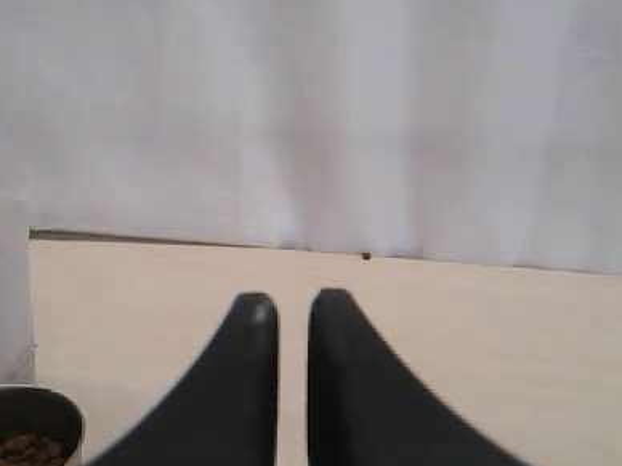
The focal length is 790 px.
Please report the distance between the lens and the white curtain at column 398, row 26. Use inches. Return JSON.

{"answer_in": 25.3}

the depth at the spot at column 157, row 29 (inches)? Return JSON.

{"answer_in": 26.1}

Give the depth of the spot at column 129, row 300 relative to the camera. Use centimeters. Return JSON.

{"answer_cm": 64.2}

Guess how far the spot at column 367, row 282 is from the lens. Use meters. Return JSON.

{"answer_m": 0.692}

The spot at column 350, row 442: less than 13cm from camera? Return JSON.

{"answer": true}

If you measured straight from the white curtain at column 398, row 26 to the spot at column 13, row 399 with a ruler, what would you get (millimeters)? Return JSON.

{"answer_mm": 416}

